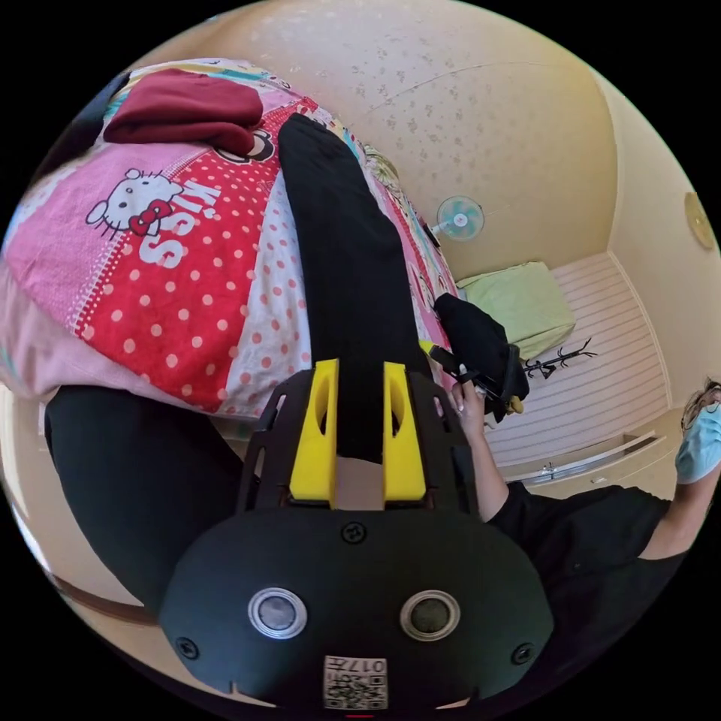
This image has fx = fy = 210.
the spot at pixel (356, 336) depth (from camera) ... 29.7 cm
